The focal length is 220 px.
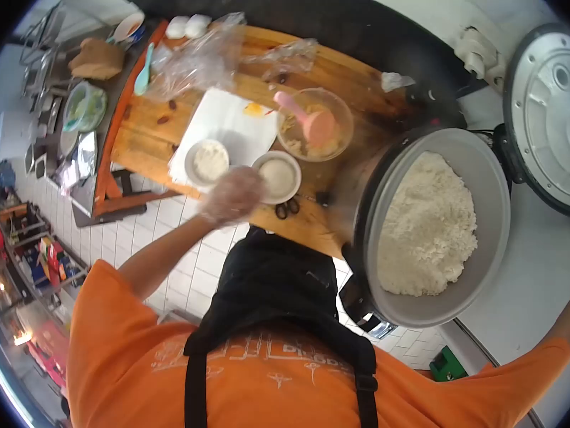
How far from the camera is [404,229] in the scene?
1.485 ft

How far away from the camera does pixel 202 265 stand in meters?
1.366

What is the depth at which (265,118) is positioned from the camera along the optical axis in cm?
56.7

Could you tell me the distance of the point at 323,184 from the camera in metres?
0.597

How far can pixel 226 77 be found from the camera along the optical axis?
517 millimetres

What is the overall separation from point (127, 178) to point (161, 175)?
0.910m

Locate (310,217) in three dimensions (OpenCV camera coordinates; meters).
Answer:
(0.071, 0.010, 0.615)

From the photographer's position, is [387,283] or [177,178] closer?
[387,283]

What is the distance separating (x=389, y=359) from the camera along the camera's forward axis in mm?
209

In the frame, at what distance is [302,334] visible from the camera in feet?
0.908

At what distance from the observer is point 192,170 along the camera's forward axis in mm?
558

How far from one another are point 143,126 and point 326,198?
631 mm

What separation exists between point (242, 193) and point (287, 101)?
229 millimetres

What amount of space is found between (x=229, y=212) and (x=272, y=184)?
0.163 m

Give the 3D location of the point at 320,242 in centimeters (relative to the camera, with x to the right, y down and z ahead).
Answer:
(10.0, 8.2, 61.5)

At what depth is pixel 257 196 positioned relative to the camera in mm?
435

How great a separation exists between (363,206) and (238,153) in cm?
41.0

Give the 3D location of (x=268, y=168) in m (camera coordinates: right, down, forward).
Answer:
(-0.041, -0.114, 0.545)

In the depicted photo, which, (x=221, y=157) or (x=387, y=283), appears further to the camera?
(x=221, y=157)

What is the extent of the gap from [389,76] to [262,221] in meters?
0.559
